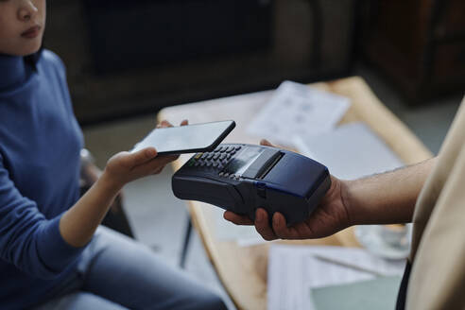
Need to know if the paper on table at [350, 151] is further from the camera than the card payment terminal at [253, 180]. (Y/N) Y
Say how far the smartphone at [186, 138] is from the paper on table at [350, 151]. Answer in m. About 0.424 m, straight-line.
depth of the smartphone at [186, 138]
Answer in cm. I'd estimate 99.0 cm.
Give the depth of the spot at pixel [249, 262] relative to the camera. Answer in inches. I'd say 45.5 in.
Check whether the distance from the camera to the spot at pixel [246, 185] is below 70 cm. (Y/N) N
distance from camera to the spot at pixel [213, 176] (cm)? It's about 98.8 cm away.
